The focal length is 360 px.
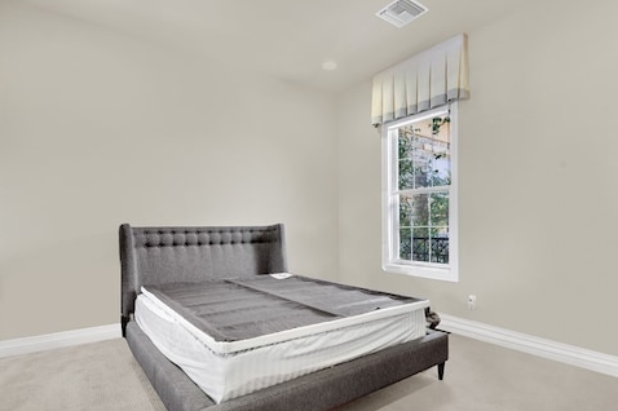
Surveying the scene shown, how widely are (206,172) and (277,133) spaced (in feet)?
3.57

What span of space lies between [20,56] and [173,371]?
3024 millimetres

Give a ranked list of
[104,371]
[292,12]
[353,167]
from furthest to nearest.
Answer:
[353,167], [292,12], [104,371]

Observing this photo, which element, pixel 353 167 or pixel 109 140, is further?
pixel 353 167

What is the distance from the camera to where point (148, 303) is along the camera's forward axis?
2.72m

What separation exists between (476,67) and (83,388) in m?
4.15

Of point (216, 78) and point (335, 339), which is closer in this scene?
point (335, 339)

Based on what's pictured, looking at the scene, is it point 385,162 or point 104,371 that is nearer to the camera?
point 104,371

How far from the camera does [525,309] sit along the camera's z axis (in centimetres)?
298

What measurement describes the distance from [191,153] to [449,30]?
2.88 meters

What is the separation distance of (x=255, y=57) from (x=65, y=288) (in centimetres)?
297

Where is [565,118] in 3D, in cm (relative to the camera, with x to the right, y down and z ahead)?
(206, -70, 282)

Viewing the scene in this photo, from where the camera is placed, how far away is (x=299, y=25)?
11.4 feet

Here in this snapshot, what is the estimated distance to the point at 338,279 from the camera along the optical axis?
16.7 feet

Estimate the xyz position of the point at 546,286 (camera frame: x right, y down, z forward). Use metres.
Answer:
(1.98, 0.68, 2.87)

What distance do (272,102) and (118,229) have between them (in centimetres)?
231

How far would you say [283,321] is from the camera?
6.48 feet

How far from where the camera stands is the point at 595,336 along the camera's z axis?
2.55 m

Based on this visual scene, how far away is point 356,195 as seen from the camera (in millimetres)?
4874

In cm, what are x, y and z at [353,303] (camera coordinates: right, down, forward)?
(31, 66, 238)

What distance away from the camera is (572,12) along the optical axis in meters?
2.81

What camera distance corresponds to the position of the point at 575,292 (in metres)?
2.68

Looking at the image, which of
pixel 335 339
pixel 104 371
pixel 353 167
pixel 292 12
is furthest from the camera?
pixel 353 167
